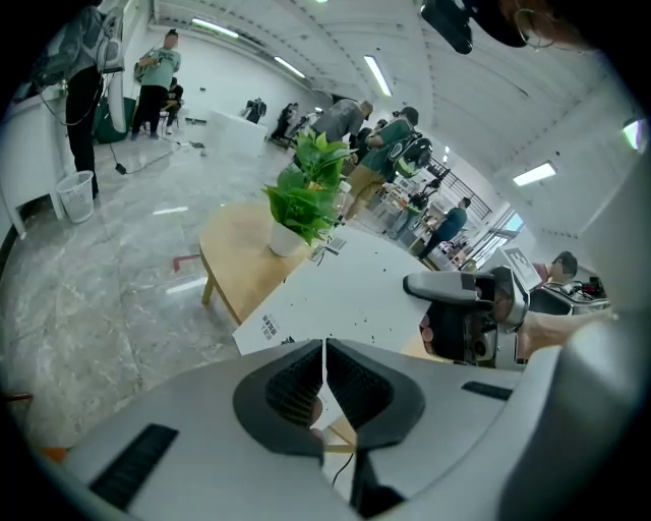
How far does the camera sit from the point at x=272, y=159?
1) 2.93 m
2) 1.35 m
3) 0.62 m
1)
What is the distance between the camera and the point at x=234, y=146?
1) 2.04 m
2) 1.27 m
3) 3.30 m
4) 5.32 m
1)
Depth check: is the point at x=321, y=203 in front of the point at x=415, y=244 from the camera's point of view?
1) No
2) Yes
2)
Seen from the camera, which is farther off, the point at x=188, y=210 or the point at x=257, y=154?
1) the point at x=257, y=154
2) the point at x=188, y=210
1)
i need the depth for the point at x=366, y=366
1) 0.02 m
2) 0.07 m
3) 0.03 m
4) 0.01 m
2)
